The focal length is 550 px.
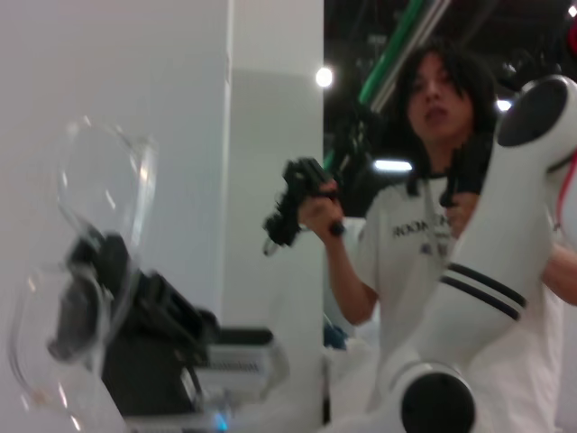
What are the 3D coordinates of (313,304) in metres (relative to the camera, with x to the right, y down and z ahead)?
(0.097, 0.270, 1.727)

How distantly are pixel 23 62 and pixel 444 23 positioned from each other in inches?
156.51

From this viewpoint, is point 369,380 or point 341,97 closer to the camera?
point 369,380

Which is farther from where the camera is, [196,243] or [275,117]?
[275,117]

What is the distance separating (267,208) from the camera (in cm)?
175.6

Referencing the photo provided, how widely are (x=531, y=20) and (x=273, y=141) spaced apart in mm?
3207

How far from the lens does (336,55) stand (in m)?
4.534

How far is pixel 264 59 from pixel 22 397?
1389 millimetres

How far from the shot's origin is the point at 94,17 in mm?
812

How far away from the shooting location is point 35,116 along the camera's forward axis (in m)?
0.779

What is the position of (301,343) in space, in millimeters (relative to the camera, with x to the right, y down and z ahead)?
(59, 386, 1699)

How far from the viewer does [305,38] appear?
1.875m

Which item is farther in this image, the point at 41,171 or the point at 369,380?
the point at 369,380

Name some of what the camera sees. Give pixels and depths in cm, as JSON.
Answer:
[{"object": "person", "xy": [432, 225], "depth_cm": 113.6}]

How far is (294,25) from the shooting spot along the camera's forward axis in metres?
1.880

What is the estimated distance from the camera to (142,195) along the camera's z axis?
0.778 meters

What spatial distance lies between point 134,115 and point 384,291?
2.215 feet

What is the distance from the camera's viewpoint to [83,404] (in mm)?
722
